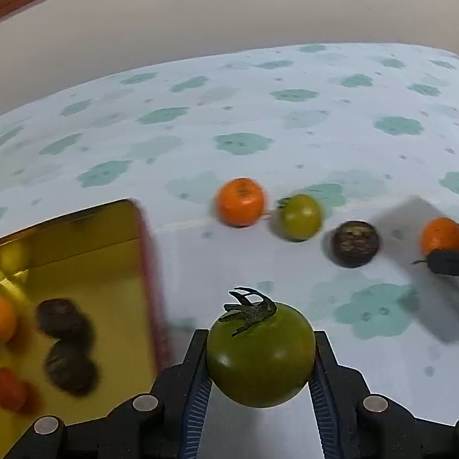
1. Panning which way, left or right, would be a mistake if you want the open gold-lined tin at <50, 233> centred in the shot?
Right
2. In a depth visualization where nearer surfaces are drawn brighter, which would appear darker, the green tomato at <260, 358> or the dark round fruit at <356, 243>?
The dark round fruit
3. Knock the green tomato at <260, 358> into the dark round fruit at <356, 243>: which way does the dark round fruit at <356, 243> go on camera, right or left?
Right
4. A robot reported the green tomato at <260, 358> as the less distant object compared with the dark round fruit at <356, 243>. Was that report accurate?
Yes
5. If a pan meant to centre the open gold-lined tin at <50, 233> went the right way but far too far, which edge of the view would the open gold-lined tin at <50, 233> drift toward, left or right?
Right
